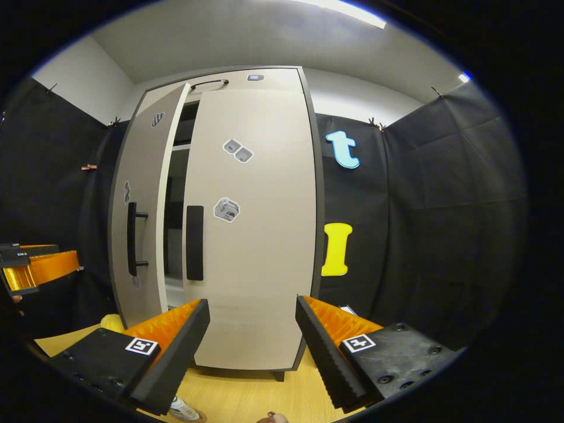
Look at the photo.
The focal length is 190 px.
What is the depth value of the spot at (184, 161)? approximately 47.6 centimeters
Would you say the spot at (326, 318) lies more than 4 centimeters from where the camera is? yes
What's the length of the vector from the spot at (351, 161) to the spot at (385, 176)? approximately 24.5 centimeters
Would you say the spot at (148, 99) is behind the spot at (351, 161), depth-wise, from the camera's view? no
How far is the spot at (132, 120) from where the picture was taken? approximately 36.4 centimeters
Tell me the distance from the camera to the spot at (385, 176). approximately 100.1 centimeters
